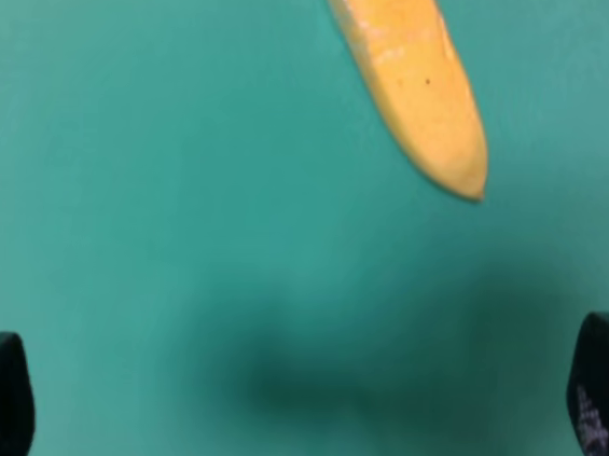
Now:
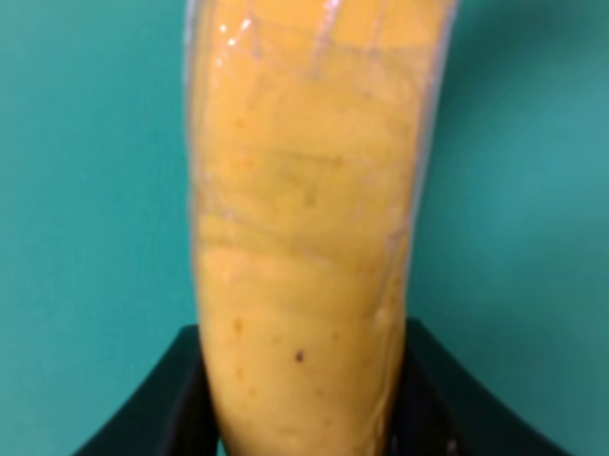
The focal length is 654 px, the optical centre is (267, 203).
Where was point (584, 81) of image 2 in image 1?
out of view
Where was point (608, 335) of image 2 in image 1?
out of view
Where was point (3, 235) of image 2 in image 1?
[93, 160]
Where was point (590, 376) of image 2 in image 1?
out of view
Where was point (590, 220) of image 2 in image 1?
out of view
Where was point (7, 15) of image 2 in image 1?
out of view
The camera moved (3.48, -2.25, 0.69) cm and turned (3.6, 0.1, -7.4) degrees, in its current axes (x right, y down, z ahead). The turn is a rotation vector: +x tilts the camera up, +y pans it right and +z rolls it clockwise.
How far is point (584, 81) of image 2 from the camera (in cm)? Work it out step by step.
In image 1: out of view, so can't triangulate
Estimated depth ≈ 27.1 cm
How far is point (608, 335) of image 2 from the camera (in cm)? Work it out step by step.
In image 1: out of view, so can't triangulate
Estimated depth ≈ 28.1 cm
